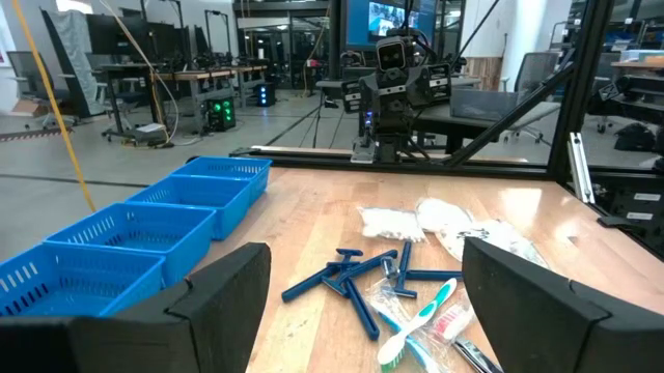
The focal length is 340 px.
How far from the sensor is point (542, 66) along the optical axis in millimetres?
3457

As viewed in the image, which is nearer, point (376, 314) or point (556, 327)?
point (556, 327)

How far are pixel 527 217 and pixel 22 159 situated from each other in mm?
4929

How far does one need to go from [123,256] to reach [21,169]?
13.929 ft

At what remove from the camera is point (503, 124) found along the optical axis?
680 millimetres

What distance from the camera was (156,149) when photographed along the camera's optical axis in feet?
12.88

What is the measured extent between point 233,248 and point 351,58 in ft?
3.27

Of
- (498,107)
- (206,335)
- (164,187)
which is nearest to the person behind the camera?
(206,335)

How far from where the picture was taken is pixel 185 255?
0.38 meters

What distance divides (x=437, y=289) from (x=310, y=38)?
197.87 inches

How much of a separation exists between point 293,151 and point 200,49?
4.33 metres

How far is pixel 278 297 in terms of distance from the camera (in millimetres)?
367

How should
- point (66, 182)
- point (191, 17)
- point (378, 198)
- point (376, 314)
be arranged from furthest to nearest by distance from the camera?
point (191, 17) → point (66, 182) → point (378, 198) → point (376, 314)

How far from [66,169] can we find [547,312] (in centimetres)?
430.6

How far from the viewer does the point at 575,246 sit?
467mm

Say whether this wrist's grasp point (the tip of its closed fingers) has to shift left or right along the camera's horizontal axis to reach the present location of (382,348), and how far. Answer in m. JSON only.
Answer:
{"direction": "right", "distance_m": 0.030}

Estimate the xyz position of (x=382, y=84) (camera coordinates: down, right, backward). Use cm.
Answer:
(-18.0, 8.0, -56.9)

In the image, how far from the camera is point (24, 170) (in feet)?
10.96

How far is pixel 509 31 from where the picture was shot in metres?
4.71

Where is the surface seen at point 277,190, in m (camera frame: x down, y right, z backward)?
(-0.001, -0.113, -0.661)

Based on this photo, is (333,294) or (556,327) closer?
(556,327)

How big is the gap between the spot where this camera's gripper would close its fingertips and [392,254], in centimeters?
33.9

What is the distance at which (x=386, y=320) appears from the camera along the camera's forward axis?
0.33 m

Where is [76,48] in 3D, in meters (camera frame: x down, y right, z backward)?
(-2.031, -3.683, -4.729)

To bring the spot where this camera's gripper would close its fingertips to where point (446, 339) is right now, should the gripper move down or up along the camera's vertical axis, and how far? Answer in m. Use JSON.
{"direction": "down", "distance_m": 0.118}

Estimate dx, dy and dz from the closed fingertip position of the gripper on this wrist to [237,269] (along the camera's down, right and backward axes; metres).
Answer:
(0.000, -0.033, 0.031)
